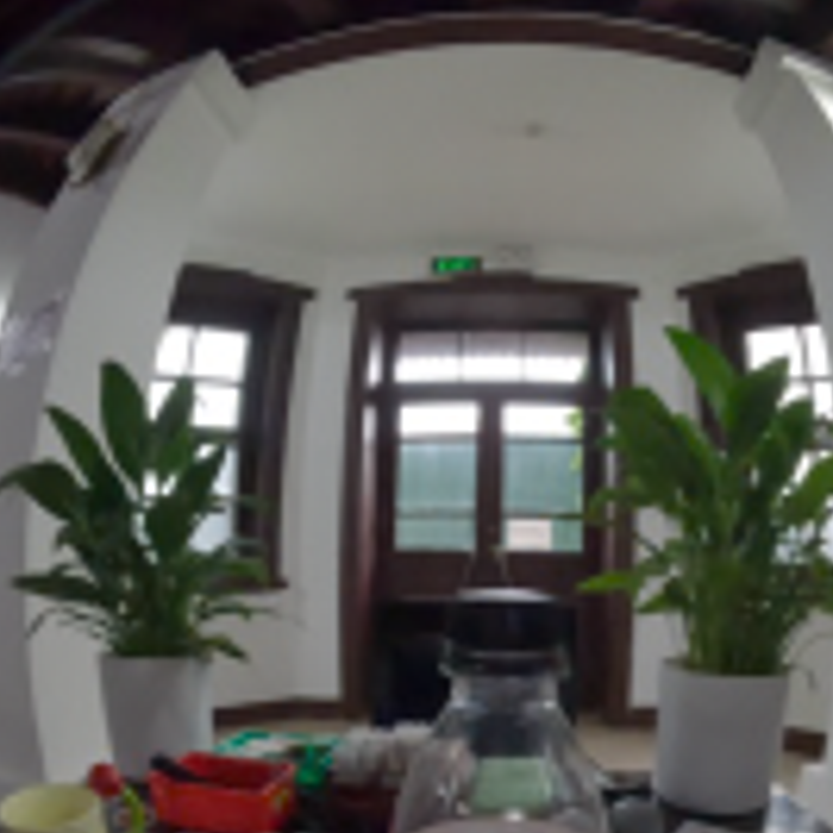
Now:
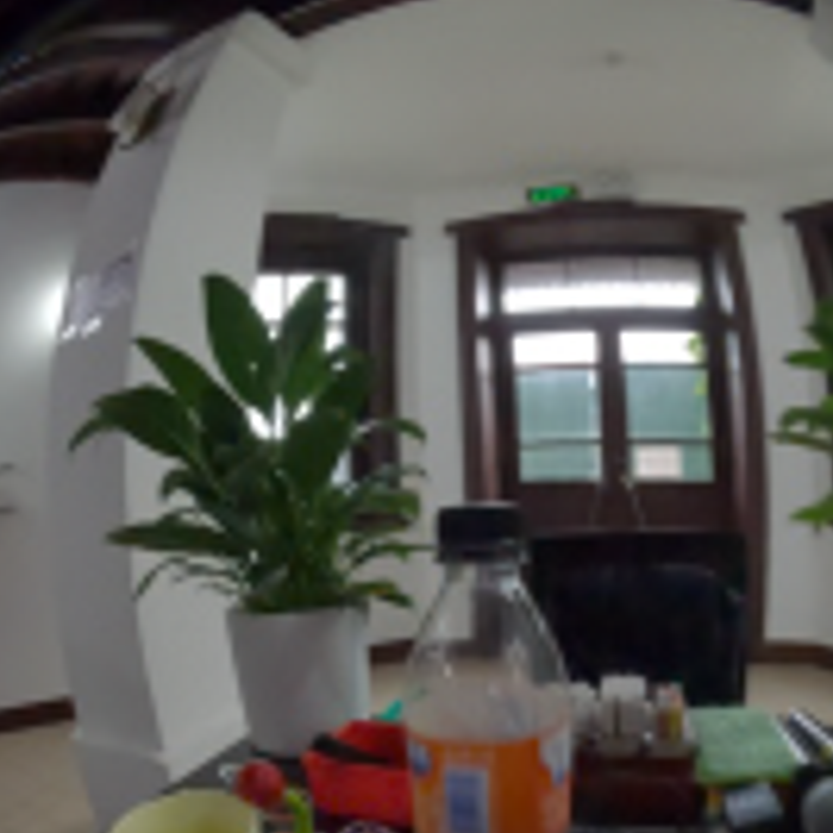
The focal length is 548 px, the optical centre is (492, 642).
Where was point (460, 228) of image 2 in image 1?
[362, 295]
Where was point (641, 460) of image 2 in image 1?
[514, 531]
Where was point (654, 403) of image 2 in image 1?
[531, 476]
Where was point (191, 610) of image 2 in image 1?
[70, 651]
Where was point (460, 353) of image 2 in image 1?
[347, 420]
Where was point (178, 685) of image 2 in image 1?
[61, 725]
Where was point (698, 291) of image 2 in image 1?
[583, 366]
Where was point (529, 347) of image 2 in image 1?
[415, 417]
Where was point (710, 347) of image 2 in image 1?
[590, 422]
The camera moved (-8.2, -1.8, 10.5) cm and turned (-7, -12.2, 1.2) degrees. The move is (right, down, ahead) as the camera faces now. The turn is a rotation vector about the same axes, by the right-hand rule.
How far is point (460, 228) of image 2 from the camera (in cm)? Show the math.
In image 1: (362, 295)
Lens distortion: too large to triangulate
Depth ≈ 283.7 cm
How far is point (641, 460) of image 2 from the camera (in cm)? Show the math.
In image 1: (514, 531)
Lens distortion: too large to triangulate
Depth ≈ 329.4 cm
